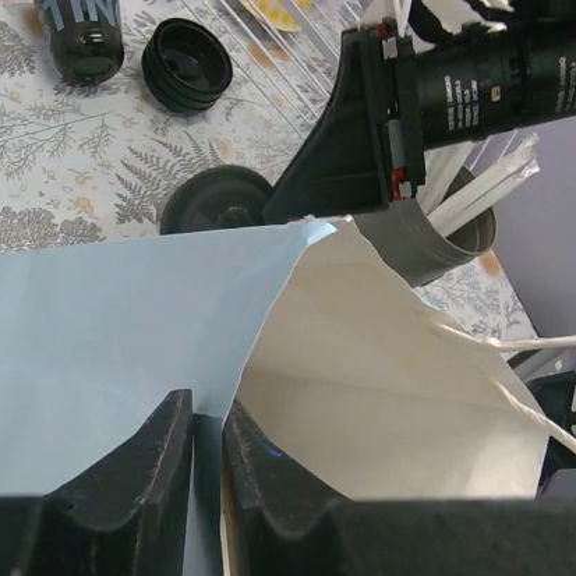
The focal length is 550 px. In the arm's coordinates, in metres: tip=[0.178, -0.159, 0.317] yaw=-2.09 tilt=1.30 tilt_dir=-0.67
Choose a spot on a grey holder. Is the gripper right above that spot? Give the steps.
Grey holder: pixel (402, 233)
Going straight down, the gripper lands at: (204, 405)
Error right in the picture: about 0.273 m
Error up in the picture: about 0.229 m
Picture right, in the arm's axes = (cos(yaw), sin(yaw)) = (cos(-2.09), sin(-2.09)) = (-0.496, -0.868)
Picture up, in the arm's axes = (-sin(yaw), cos(yaw)) = (0.868, -0.496)
Move = error right * picture right + error up * picture up = 0.273 * (-0.496, -0.868) + 0.229 * (0.868, -0.496) = (0.063, -0.351) m
New position = tip + move = (0.178, -0.159) + (0.063, -0.351) = (0.241, -0.510) m
Distance to move = sqrt(0.063^2 + (-0.351)^2) = 0.357 m
Lined up (within 0.02 m)? 0.357 >= 0.02, so no
